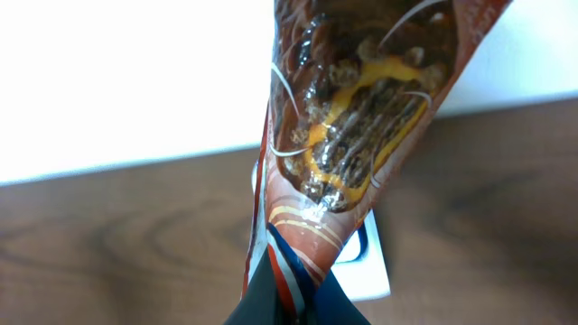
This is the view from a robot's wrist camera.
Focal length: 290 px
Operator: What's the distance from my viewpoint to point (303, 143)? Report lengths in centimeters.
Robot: Close to 7.7 centimeters.
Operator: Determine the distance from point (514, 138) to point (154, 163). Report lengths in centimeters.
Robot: They're about 41.5 centimeters apart.
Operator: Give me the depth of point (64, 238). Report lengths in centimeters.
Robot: Roughly 40.5 centimeters from the viewpoint.
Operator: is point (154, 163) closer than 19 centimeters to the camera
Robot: no
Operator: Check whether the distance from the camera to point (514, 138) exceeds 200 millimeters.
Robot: yes
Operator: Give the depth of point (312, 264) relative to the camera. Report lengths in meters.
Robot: 0.068 meters or so.
